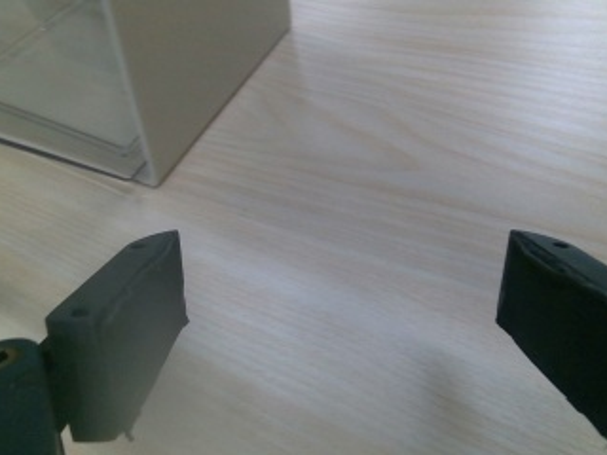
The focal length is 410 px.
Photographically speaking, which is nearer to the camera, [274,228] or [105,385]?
[105,385]

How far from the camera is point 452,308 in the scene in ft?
0.457

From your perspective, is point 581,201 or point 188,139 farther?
point 188,139

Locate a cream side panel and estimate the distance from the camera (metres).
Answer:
[188, 65], 0.167 metres

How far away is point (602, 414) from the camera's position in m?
0.070

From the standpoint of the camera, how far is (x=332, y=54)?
0.217 meters

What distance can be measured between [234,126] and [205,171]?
29mm

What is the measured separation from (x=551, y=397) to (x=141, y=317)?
11.9cm

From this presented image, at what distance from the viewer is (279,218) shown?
0.163m

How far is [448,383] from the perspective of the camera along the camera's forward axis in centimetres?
12.7

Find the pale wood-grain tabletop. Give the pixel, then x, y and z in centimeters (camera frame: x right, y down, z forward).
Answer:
(473, 122), at (7.6, -4.7, 18.4)

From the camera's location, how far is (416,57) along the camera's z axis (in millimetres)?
211

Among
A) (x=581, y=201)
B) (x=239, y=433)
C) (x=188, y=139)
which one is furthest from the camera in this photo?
(x=188, y=139)

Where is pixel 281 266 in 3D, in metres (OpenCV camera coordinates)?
(-0.008, 0.014, 0.152)

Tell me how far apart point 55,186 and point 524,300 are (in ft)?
0.604

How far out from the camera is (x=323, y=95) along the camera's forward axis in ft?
0.657

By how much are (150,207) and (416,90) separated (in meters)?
0.134

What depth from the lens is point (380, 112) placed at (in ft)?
0.628

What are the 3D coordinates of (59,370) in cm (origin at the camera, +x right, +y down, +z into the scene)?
(-3.8, 2.2, 6.4)
